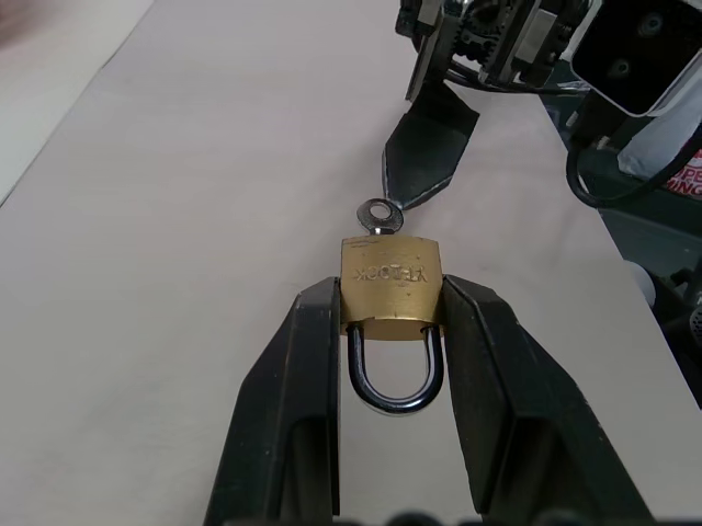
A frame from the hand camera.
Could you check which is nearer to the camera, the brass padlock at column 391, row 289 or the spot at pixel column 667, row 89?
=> The brass padlock at column 391, row 289 is the nearer one.
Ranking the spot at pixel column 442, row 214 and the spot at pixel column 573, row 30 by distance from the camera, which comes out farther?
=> I'd go with the spot at pixel column 442, row 214.
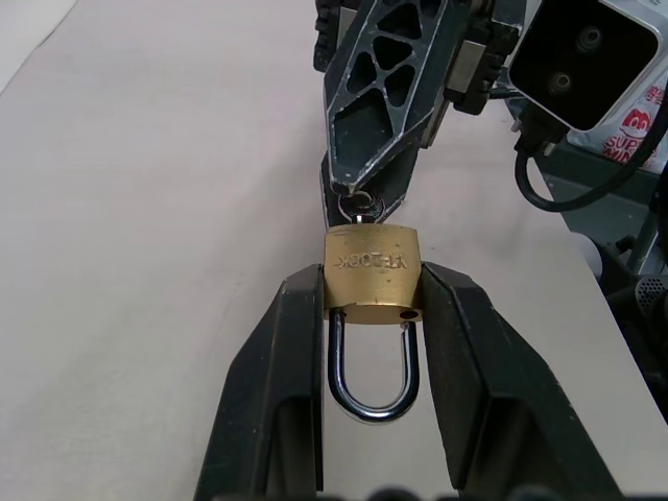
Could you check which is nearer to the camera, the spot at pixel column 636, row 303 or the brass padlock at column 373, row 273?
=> The brass padlock at column 373, row 273 is the nearer one.
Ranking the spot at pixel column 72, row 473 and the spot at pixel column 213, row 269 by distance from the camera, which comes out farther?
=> I'd go with the spot at pixel column 213, row 269.
